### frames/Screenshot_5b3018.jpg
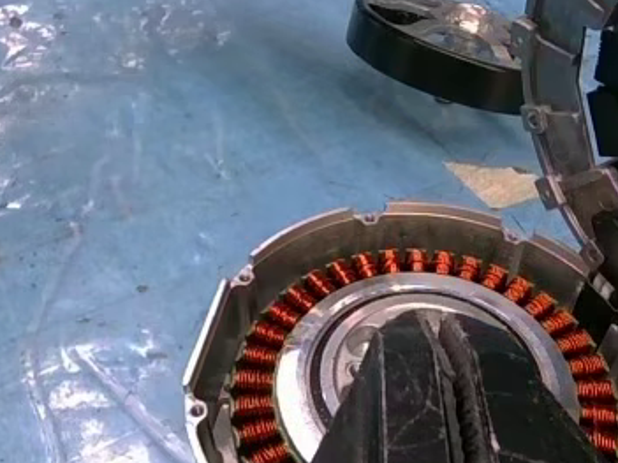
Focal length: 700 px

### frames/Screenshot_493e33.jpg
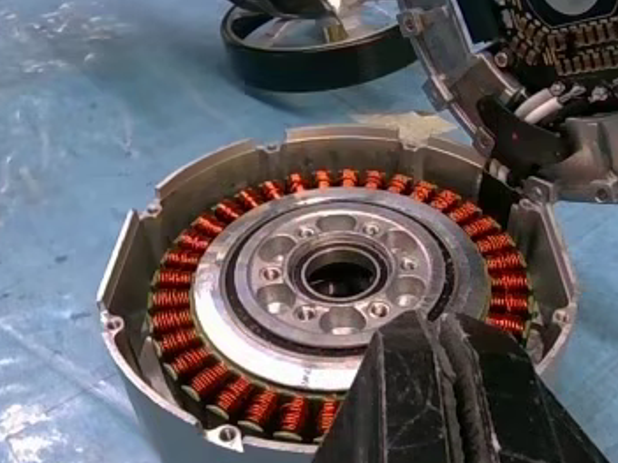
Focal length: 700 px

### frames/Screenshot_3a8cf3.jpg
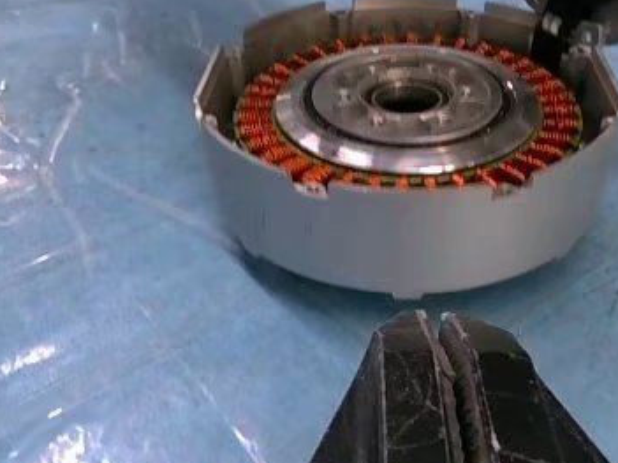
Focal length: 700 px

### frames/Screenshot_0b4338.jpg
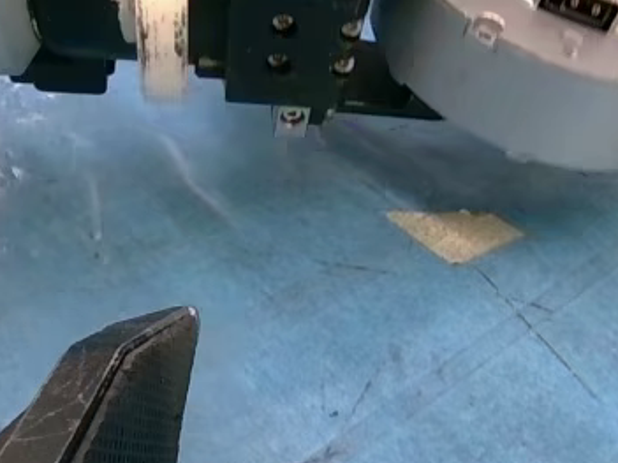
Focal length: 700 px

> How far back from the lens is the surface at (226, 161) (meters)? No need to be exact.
0.21 m.
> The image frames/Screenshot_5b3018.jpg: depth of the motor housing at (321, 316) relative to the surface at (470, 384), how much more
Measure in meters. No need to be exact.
0.07 m.
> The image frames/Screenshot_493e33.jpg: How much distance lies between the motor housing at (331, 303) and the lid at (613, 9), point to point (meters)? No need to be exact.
0.07 m.
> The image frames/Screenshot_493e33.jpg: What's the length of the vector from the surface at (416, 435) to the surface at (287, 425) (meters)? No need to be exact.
0.05 m.
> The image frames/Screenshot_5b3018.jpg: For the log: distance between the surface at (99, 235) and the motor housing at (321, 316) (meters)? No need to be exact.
0.09 m.
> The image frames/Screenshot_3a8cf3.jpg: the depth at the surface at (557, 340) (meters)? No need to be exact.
0.13 m.
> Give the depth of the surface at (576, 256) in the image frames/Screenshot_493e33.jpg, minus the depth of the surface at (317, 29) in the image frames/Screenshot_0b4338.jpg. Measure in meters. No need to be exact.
0.04 m.
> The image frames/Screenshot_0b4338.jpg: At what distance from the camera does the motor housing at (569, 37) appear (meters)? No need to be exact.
0.15 m.
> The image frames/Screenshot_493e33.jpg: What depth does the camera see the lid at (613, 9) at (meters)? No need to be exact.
0.12 m.
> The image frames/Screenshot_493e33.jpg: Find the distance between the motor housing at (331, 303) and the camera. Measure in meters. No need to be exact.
0.14 m.
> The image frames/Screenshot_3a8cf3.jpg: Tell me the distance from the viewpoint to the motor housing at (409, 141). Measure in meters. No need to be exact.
0.14 m.
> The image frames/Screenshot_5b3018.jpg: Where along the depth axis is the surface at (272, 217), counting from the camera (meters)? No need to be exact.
0.21 m.
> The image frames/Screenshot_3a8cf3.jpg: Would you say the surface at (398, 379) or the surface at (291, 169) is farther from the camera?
The surface at (291, 169).
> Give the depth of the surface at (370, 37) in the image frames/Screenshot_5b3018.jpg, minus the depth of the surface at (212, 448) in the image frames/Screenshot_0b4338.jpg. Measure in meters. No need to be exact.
0.11 m.
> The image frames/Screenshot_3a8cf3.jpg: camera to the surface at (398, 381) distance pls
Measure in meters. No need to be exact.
0.08 m.
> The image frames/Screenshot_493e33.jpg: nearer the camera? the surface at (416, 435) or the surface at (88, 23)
The surface at (416, 435).
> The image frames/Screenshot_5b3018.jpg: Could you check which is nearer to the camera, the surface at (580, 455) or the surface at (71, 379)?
The surface at (580, 455).
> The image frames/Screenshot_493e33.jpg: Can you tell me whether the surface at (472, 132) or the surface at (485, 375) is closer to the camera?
The surface at (485, 375).
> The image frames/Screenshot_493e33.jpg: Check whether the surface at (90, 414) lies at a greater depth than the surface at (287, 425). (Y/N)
Y.
